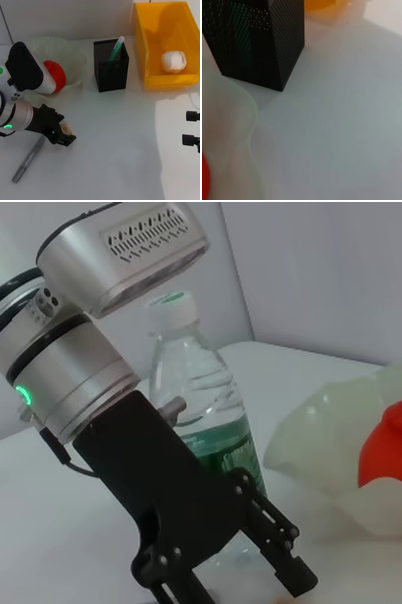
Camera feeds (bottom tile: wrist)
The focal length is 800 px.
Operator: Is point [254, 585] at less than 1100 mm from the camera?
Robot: yes
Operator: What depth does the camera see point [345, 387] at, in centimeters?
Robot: 62.3
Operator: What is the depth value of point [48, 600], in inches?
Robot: 21.7
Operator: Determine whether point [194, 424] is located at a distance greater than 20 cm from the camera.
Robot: yes
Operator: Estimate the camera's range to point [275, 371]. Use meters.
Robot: 0.880
